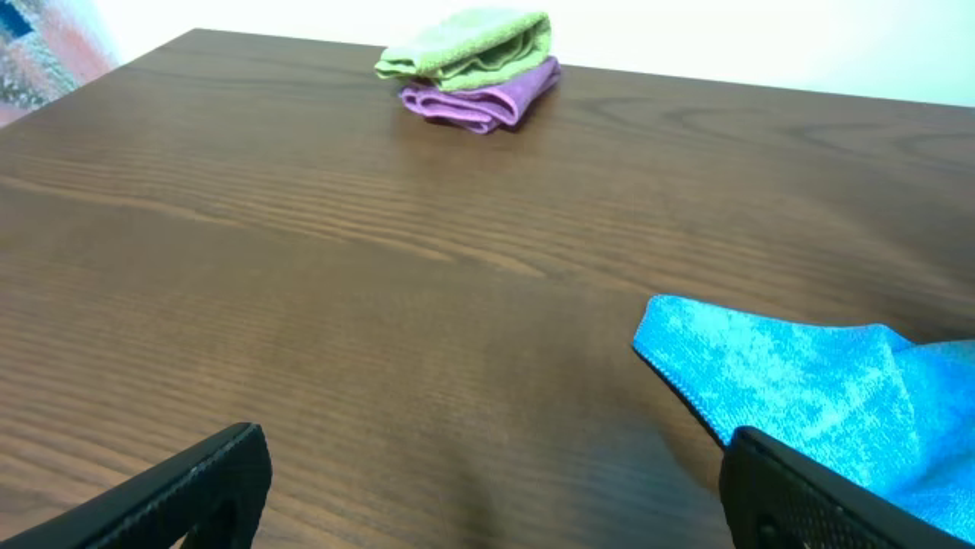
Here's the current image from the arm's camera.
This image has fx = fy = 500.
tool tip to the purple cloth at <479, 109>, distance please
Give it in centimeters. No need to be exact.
~39 cm.
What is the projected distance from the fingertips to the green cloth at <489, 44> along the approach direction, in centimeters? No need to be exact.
~41 cm.
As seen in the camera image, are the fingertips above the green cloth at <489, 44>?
No.
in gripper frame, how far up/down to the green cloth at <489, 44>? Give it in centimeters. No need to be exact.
Up 6 cm.
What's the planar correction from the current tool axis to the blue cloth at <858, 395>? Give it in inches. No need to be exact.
Right 7 in, down 4 in.
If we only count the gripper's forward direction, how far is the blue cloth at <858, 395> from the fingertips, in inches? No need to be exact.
~5 in.
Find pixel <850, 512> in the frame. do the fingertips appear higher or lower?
Higher.
